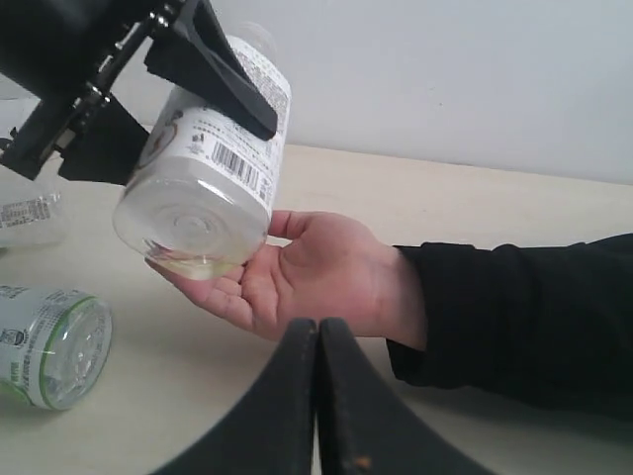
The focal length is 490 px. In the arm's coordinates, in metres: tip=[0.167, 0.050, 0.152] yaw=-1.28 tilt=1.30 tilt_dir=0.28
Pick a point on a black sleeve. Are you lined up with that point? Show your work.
Black sleeve: pixel (513, 317)
Going straight down, the gripper lands: below the image
Error right in the image ≈ 0.112 m
Error up in the image ≈ 0.103 m
Image right, in the arm's axes = (cos(yaw), sin(yaw)) = (cos(-1.28), sin(-1.28)) = (0.287, -0.958)
Image up, in the arm's axes = (-sin(yaw), cos(yaw)) = (0.958, 0.287)
Move = error right · image right + error up · image up = 0.112 · (0.287, -0.958) + 0.103 · (0.958, 0.287) = (0.131, -0.078) m
Target = tip + move = (0.167, 0.050) + (0.131, -0.078) = (0.298, -0.028) m
Length of the move = √(0.131² + (-0.078)²) = 0.152 m
Lined up (within 0.02 m)? 0.152 ≥ 0.02, so no
